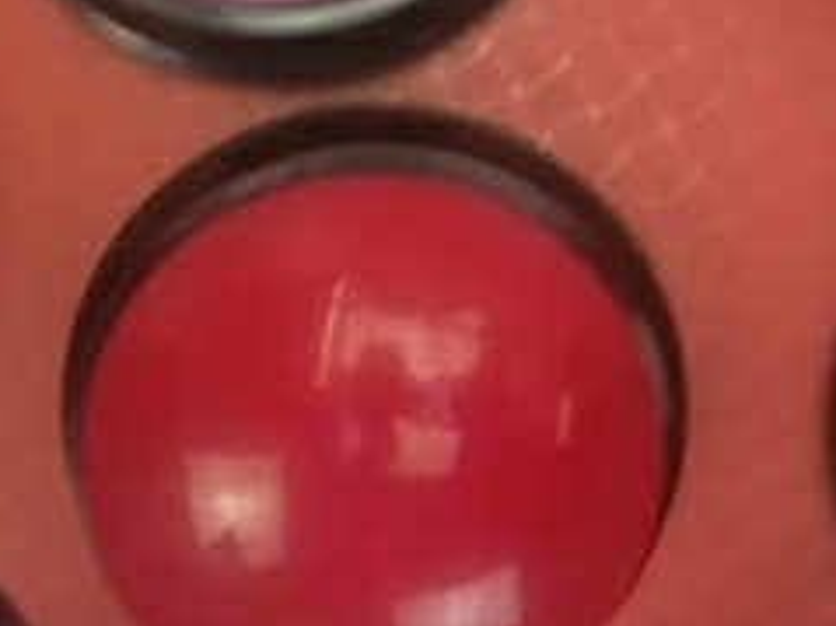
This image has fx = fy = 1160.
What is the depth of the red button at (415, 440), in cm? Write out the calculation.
Physical size ≈ 7.2 cm
Edges: (75, 440), (673, 440)
Size in pixels = 673 − 75 = 598 px
Distance = focal length × physical size ÷ size in pixels = 1160 × 7.2 ÷ 598 = 14.0 cm
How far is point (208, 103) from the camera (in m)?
0.166
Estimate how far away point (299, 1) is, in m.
0.138
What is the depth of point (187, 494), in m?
0.133
